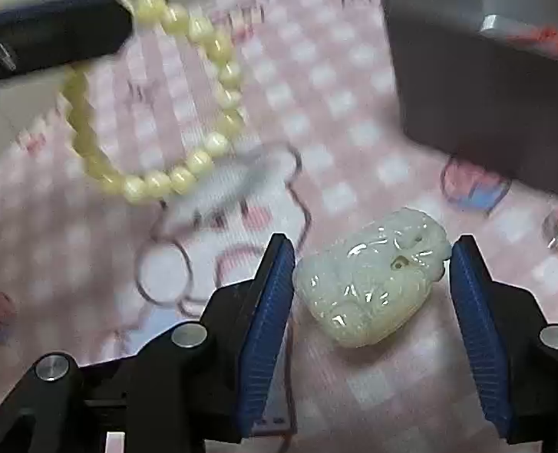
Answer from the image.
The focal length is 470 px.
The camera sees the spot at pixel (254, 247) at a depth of 18.5 cm.
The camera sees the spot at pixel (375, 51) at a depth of 22.6 cm.
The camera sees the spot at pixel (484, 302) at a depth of 9.0 cm.
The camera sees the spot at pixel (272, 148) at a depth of 21.0 cm.
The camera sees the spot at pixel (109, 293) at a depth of 19.3 cm.
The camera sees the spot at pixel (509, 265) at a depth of 14.7 cm.
